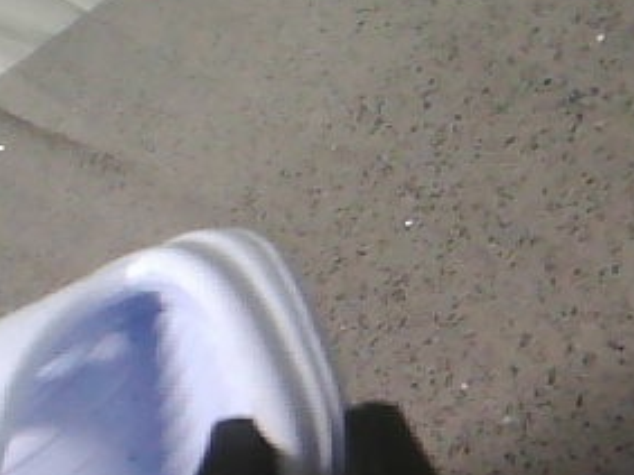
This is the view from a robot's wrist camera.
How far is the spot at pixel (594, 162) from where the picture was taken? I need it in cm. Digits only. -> 36.0
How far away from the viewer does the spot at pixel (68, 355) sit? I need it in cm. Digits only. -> 16.4
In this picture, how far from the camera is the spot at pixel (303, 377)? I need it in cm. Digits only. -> 11.6
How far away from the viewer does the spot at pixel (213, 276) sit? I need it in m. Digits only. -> 0.134
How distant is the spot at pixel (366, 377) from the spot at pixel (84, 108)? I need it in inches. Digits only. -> 16.1
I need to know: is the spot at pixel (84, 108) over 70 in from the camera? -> No.
